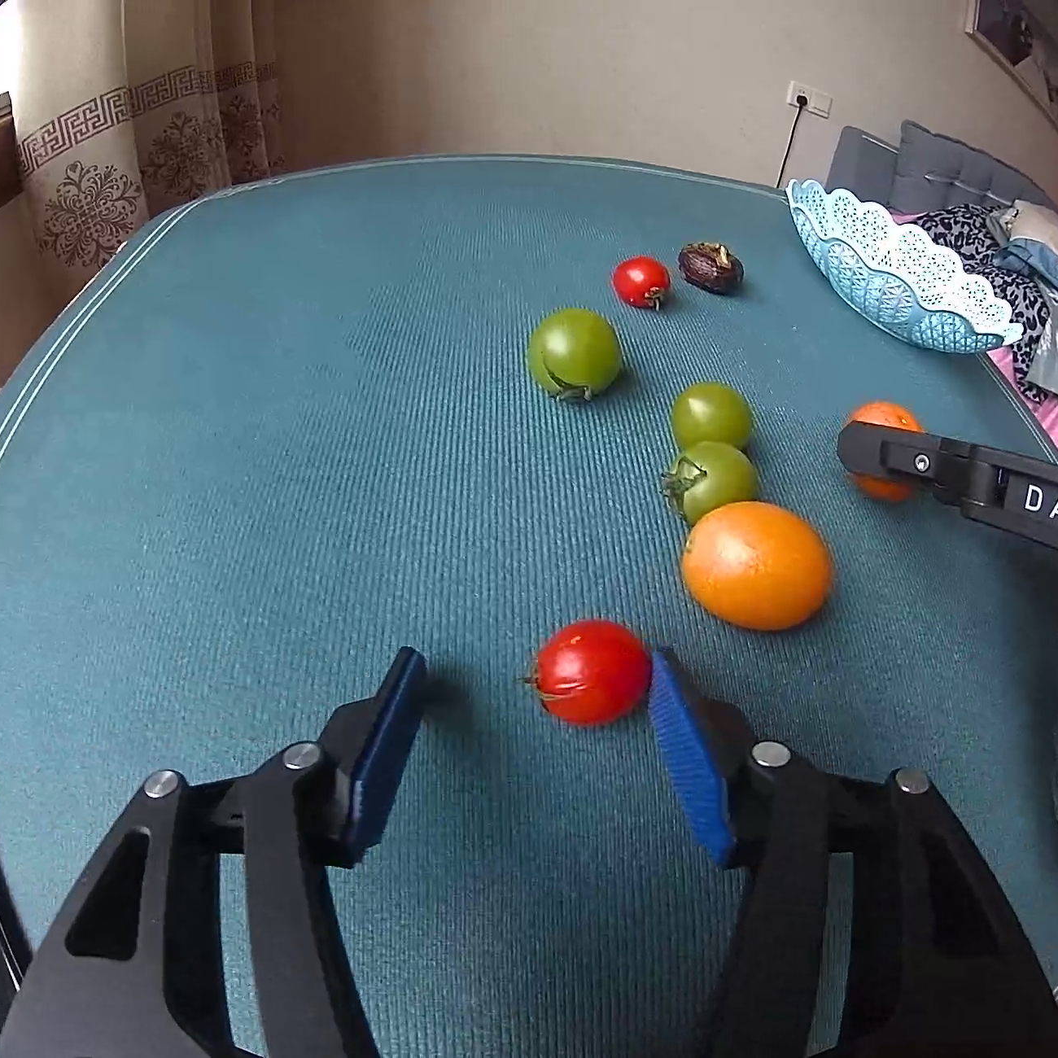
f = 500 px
1. To drag the orange fruit near <757, 563> toward the middle of the image, which side of it do you hold, right or left?
left
2. Suppose the image were accidentally flipped left-to-right. On which side of centre would the orange fruit near <757, 563> then be, right or left?
left
3. For a grab at the centre of this view, which way should the robot correct to get the light blue lattice basket near <888, 269>, right or left?
right
